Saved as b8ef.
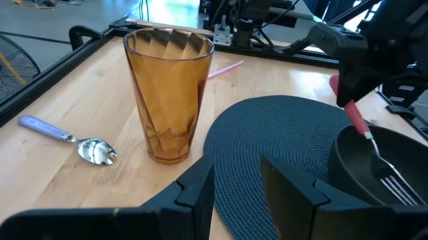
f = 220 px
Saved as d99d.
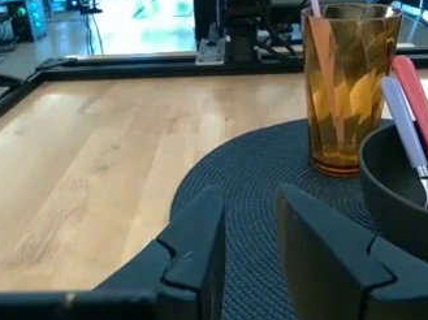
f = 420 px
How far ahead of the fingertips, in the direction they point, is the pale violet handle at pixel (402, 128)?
~227 millimetres.
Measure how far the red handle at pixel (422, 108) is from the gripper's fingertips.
~299 millimetres.
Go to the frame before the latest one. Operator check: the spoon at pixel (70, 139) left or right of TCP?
Left.
